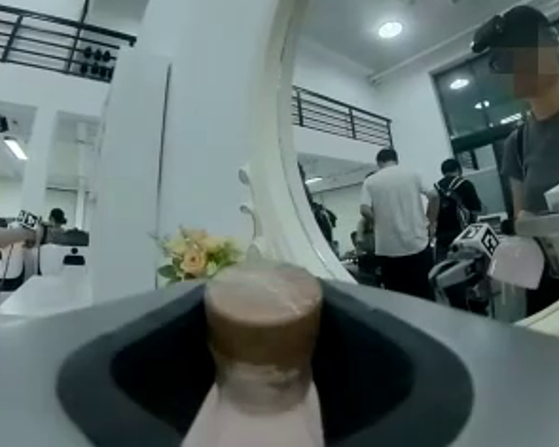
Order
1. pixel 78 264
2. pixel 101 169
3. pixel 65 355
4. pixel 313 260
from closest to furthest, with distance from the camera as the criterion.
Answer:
pixel 65 355 → pixel 313 260 → pixel 101 169 → pixel 78 264

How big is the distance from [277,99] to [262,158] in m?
0.101

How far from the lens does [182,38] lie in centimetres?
100.1

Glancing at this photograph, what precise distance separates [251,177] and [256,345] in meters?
0.379

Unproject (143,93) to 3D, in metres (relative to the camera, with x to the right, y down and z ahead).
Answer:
(-0.598, -0.538, 1.072)

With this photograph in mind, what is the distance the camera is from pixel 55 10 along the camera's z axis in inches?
98.94

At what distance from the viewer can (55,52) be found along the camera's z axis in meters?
2.568

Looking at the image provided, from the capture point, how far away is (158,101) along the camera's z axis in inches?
43.87

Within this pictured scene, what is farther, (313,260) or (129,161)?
(129,161)

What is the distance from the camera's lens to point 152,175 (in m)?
1.105

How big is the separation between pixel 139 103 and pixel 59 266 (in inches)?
66.13

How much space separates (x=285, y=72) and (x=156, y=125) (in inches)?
34.96

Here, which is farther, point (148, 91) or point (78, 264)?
point (78, 264)

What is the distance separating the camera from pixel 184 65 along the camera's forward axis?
3.142 feet

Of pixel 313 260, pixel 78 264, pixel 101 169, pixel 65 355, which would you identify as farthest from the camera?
pixel 78 264

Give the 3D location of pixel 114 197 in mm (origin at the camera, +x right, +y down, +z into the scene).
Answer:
(-630, -74, 1012)

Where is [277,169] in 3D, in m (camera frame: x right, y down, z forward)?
(-0.003, -0.081, 0.434)

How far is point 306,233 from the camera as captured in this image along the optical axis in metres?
0.401

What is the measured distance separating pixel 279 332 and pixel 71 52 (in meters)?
4.252

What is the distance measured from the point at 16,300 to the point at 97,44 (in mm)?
3394

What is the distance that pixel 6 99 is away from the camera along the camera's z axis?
2119mm

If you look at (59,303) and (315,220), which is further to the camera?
(59,303)

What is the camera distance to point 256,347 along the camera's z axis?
9.4 cm
